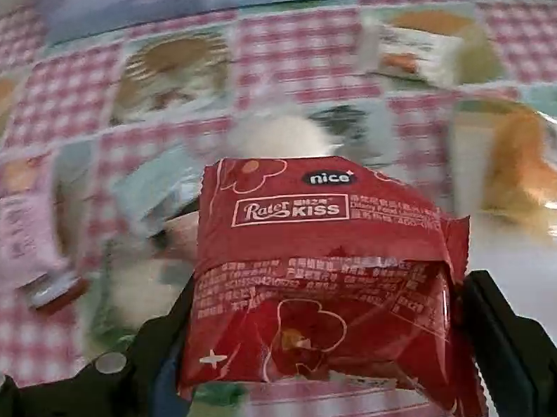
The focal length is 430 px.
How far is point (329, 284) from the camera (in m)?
0.086
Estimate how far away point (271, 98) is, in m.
0.351
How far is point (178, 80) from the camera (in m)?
0.364
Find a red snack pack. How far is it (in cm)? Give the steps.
Location: (329, 268)
Opposite edges: (195, 270), (453, 291)
Span in pixels = √((453 − 195)² + (291 − 270)²) = 259 px
Actual span ≈ 5.6 cm
Depth = focal length × actual span ÷ span in pixels = 430 × 5.6 ÷ 259 = 9.3 cm
